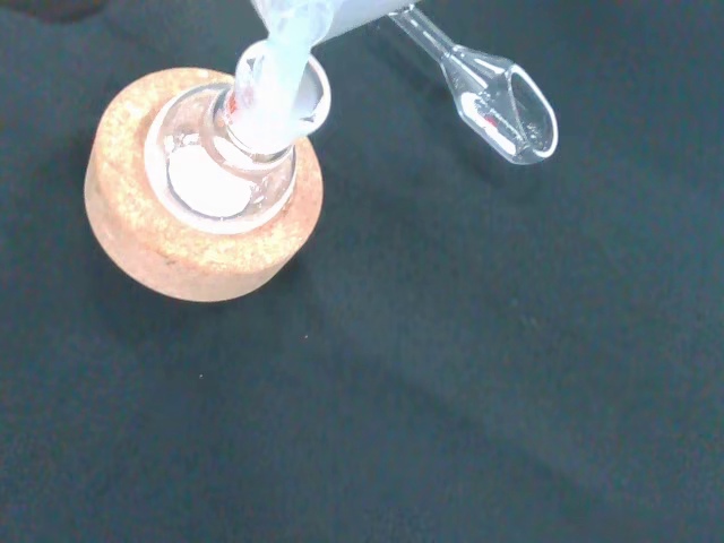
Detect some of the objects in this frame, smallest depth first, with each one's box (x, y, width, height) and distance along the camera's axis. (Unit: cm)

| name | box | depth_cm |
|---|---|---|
| round-bottom glass flask | [145, 42, 185, 192] | 21.8 |
| clear glass funnel | [390, 6, 168, 158] | 33.8 |

